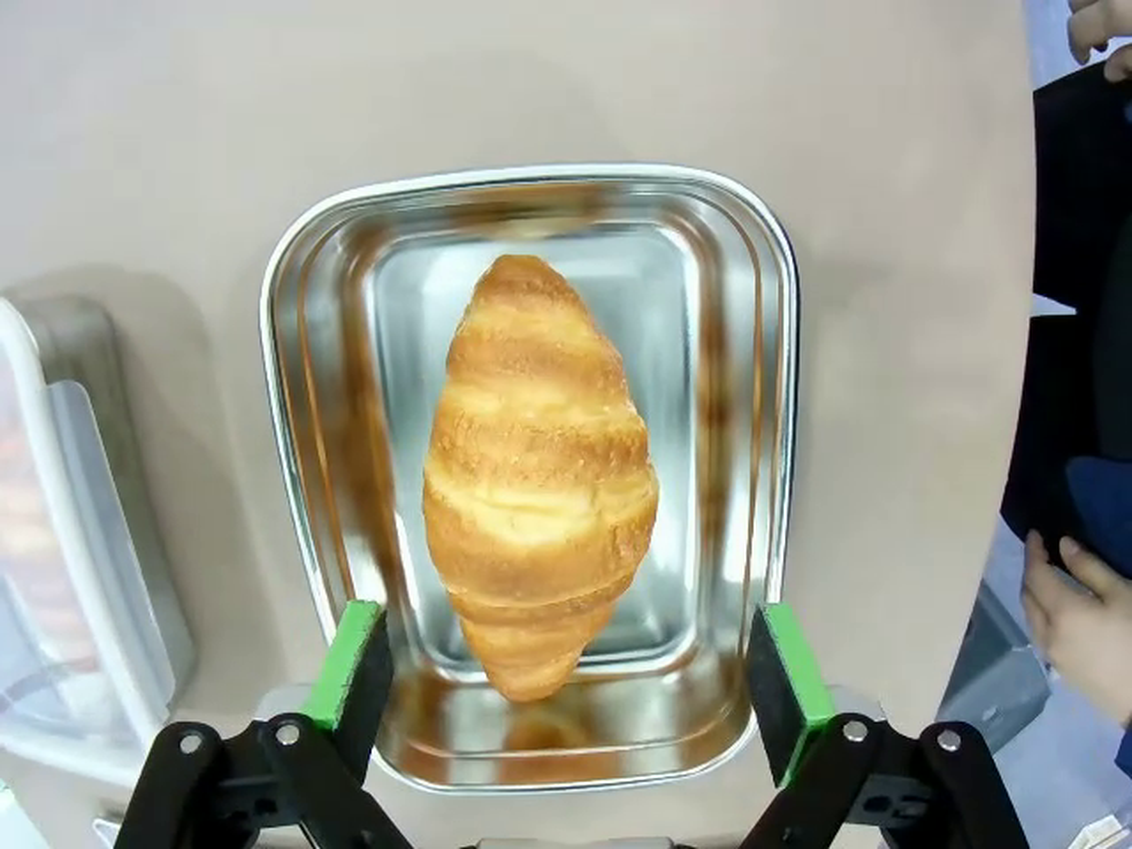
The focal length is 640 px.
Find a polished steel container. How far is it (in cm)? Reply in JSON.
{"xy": [678, 257], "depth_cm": 18.7}
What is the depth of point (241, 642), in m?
0.23
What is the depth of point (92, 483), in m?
0.16
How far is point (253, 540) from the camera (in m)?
0.22
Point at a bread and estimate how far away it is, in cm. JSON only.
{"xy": [540, 478], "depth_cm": 16.1}
